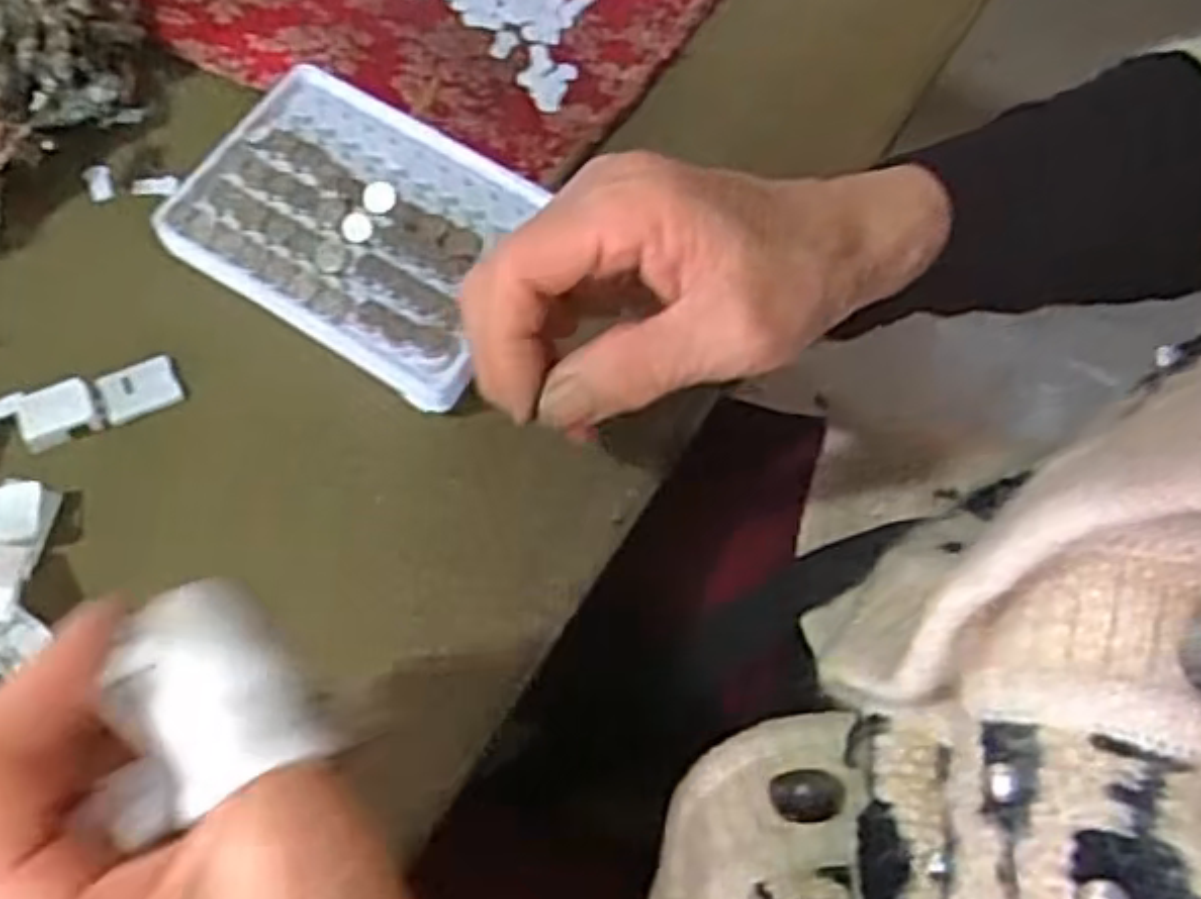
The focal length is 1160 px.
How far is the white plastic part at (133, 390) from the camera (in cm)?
41.9
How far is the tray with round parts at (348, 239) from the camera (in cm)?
43.8
